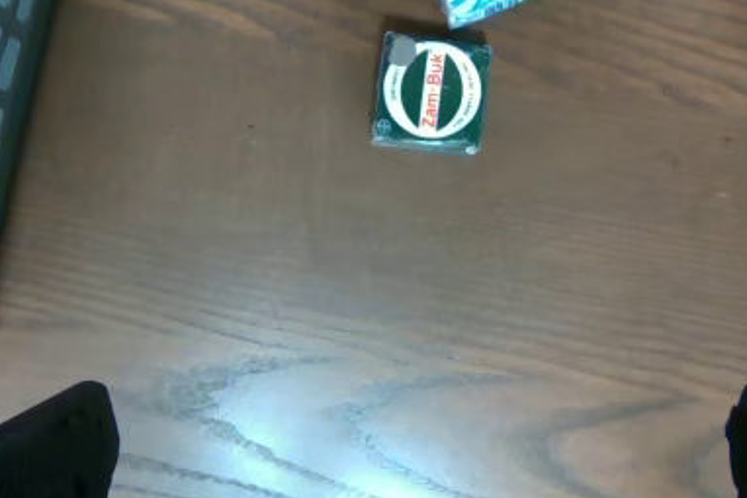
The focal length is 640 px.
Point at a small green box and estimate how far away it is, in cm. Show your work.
Pixel: (437, 69)
Edge pixels: (425, 149), (438, 40)
Size in the image = √((438 - 425)² + (149 - 40)²) = 110 px
Real size ≈ 6.3 cm
Distance from the camera = focal length × real size / size in the image = 640 × 6.3 / 110 = 36.7 cm
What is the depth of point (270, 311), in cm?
36.9
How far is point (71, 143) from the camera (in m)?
0.365
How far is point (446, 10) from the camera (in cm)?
36.2
